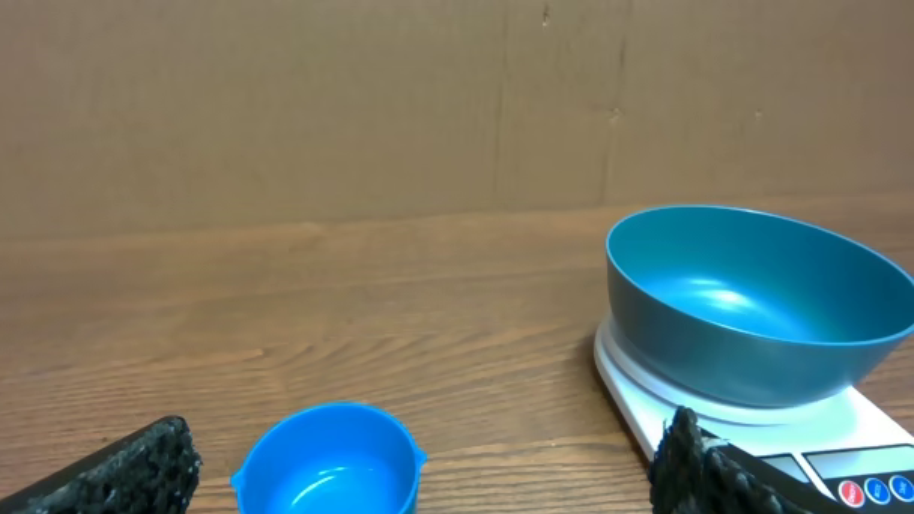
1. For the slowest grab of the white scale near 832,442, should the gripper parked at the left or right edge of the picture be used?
left
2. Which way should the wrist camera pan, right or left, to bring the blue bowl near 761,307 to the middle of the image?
right
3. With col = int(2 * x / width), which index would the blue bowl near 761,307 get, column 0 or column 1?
column 1
